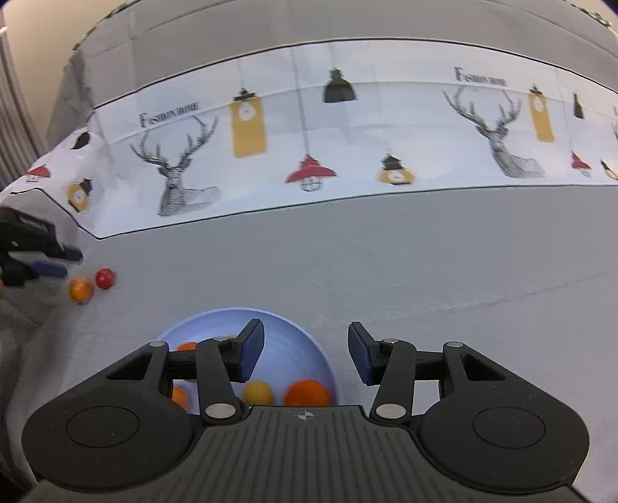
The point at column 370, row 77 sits 42.4 centimetres from the camera.
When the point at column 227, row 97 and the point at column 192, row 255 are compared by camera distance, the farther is the point at column 227, row 97.
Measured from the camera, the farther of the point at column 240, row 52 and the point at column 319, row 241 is the point at column 240, row 52.
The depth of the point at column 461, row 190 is 39.6 centimetres.
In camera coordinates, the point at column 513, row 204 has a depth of 35.9 centimetres.
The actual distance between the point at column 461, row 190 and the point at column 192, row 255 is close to 41.1 centimetres.
